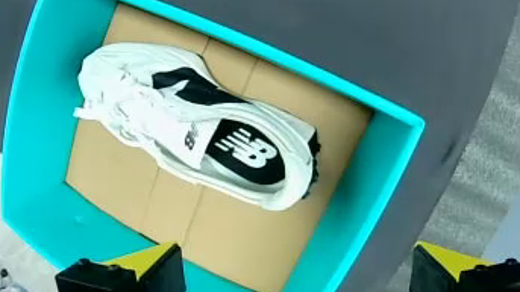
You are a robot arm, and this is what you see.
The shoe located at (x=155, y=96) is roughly 9.0 cm across.
